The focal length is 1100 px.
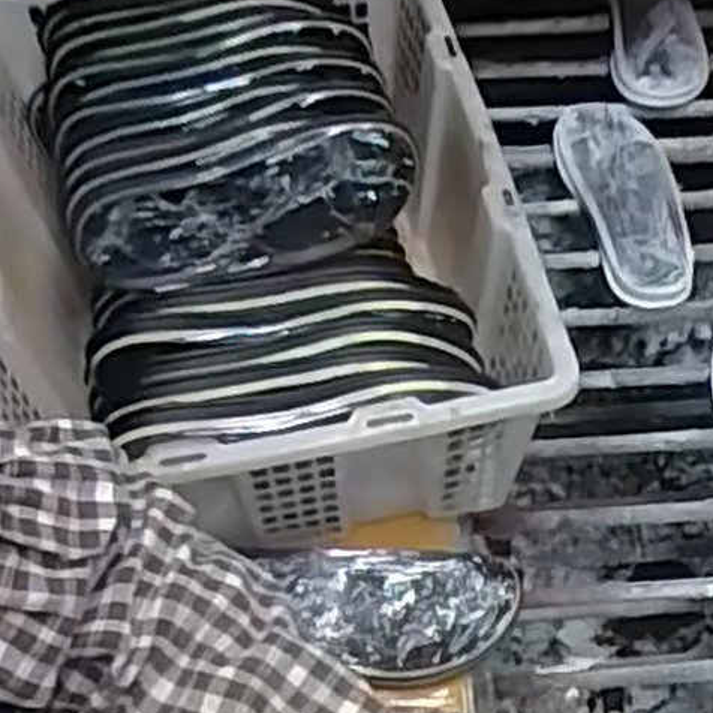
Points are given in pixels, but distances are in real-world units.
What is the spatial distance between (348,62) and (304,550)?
358 millimetres

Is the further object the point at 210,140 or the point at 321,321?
the point at 210,140

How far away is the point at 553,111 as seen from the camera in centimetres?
116.5

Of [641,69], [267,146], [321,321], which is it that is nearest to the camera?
[321,321]

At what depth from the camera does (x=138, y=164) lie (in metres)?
0.787

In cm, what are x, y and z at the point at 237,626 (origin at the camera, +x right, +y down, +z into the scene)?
(-4.6, 10.4, 41.4)

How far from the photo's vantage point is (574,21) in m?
1.295

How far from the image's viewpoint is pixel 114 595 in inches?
16.12

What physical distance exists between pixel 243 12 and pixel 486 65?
16.23 inches

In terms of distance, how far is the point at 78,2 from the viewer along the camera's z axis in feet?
3.024

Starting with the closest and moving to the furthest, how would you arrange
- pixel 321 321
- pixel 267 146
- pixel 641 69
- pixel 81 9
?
pixel 321 321
pixel 267 146
pixel 81 9
pixel 641 69

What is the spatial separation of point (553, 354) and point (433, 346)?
0.073 m

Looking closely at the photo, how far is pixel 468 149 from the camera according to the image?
814 mm

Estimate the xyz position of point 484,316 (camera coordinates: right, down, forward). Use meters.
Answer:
(0.086, -0.025, 0.743)

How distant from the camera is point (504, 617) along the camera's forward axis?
710 millimetres

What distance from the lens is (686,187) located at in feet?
3.603

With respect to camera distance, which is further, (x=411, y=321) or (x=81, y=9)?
(x=81, y=9)

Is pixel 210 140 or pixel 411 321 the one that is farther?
pixel 210 140

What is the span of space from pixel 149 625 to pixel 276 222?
0.441 m

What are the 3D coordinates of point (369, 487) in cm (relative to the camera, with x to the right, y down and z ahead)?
(0.9, 9.0, 74.7)

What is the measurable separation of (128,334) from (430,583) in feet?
0.834

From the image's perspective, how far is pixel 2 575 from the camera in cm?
36.2

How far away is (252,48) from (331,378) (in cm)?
31.4
